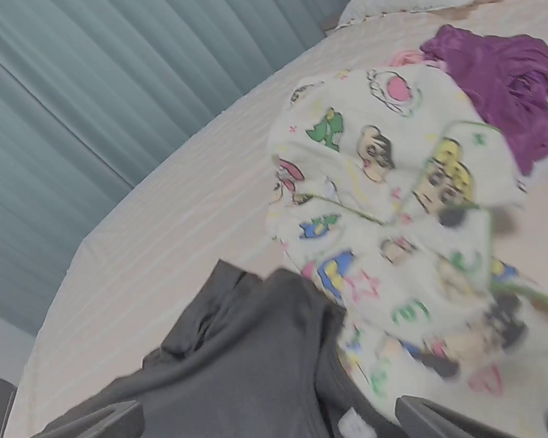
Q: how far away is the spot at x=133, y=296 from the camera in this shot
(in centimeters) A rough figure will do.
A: 44
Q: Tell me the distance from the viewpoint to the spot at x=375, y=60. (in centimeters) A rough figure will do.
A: 55
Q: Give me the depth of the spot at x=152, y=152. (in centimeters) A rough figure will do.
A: 140
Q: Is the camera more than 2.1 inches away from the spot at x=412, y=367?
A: yes
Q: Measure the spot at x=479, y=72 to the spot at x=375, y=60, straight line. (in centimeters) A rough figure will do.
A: 38
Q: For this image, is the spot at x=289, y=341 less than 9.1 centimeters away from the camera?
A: no
